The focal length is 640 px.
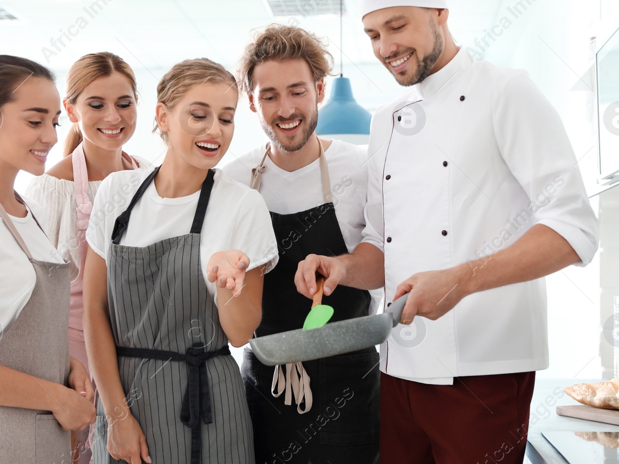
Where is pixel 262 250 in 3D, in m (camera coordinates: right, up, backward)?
(-0.09, -0.04, -1.25)

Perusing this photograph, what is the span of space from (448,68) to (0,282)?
3.09 feet

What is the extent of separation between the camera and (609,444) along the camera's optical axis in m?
1.25

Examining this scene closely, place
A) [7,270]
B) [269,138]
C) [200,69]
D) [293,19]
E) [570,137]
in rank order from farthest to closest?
[293,19], [570,137], [269,138], [200,69], [7,270]

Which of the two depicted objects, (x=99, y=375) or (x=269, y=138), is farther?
(x=269, y=138)

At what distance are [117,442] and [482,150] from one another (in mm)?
878

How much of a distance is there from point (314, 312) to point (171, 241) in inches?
12.8

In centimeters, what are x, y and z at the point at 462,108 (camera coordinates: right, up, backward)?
(30, 24, -126)

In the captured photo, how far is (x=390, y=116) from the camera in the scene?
1.42 meters

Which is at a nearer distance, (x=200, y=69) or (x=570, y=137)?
(x=200, y=69)

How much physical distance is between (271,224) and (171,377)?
356 mm

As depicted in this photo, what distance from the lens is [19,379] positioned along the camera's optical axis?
1.09m

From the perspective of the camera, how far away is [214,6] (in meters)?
4.57

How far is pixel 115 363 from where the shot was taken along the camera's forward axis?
1.24 meters

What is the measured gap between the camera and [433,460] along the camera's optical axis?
1.24m

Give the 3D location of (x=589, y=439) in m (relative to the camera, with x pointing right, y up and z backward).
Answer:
(0.56, -0.42, -1.29)

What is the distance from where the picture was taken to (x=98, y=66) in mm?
1676

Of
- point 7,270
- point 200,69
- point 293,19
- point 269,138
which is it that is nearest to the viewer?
point 7,270

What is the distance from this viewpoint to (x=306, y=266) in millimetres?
1256

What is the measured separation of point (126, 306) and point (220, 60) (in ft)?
16.5

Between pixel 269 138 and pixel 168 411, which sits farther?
pixel 269 138

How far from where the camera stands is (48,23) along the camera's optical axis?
4.86 m

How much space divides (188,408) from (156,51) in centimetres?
492
